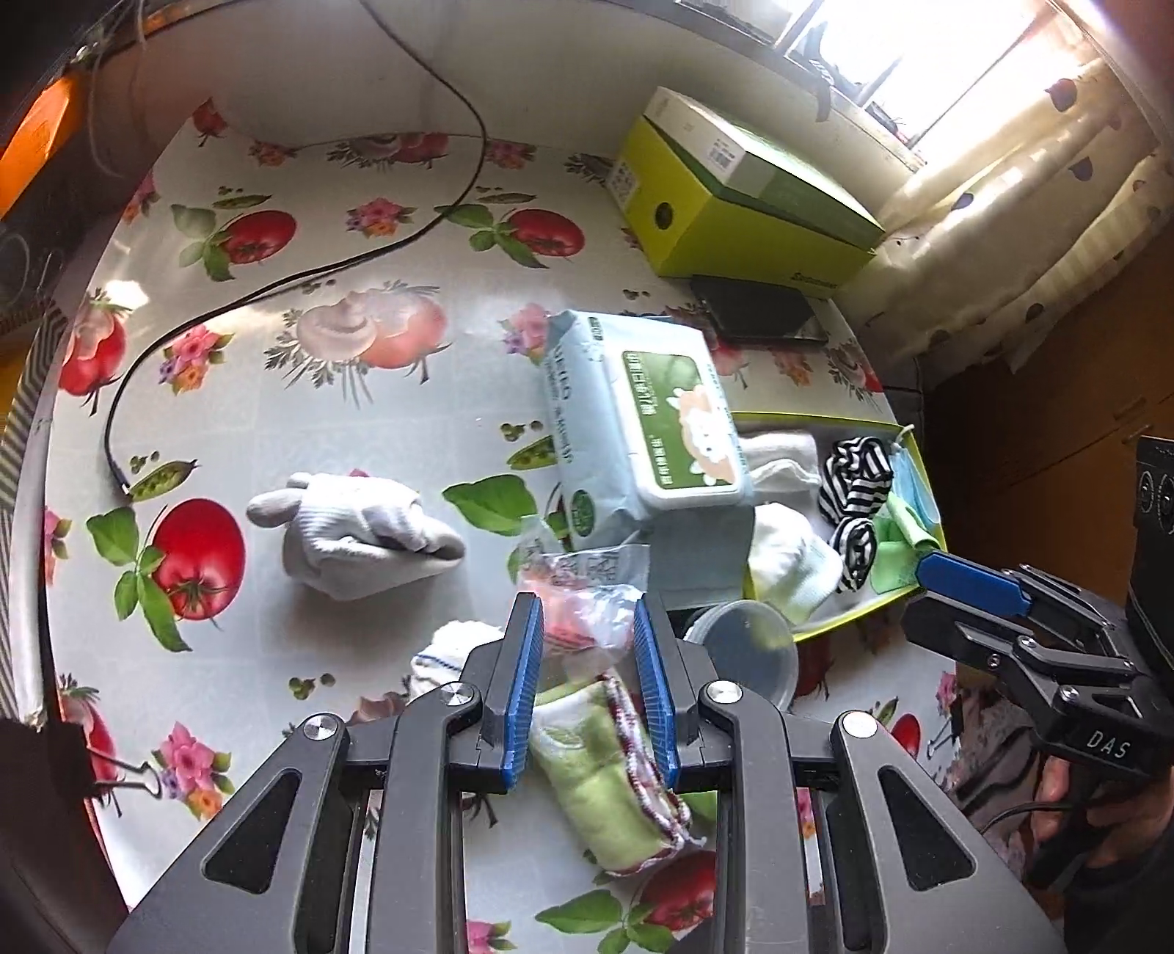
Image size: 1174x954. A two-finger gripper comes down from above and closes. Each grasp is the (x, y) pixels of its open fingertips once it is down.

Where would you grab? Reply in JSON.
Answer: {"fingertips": [[354, 613], [362, 467]]}

